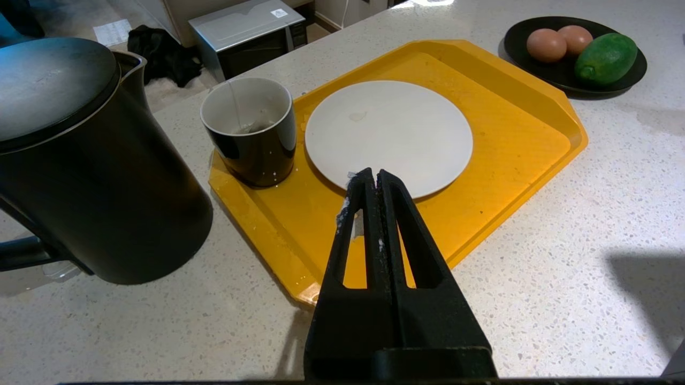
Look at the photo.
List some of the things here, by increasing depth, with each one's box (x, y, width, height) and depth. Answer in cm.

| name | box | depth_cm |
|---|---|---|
| black kettle | [0, 38, 212, 246] | 23.3 |
| black mug | [201, 78, 95, 109] | 38.8 |
| white plate | [305, 81, 168, 117] | 44.2 |
| green avocado | [575, 33, 63, 53] | 45.5 |
| yellow tray | [209, 40, 379, 264] | 45.6 |
| brown egg | [527, 28, 40, 35] | 50.7 |
| brown egg | [558, 25, 35, 31] | 50.9 |
| black bowl | [504, 17, 143, 81] | 51.0 |
| silver microwave | [189, 0, 118, 82] | 160.5 |
| black cloth | [127, 25, 75, 62] | 183.1 |

